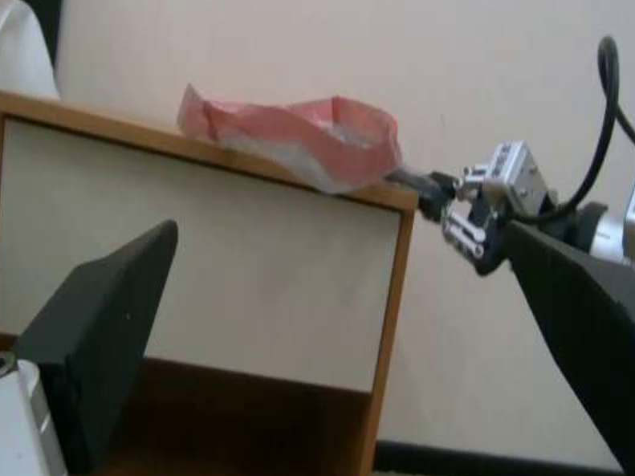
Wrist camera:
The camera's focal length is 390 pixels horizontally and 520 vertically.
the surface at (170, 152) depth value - 336 mm.
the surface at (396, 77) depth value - 717 mm.
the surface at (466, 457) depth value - 856 mm.
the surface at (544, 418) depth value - 874 mm.
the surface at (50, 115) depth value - 319 mm.
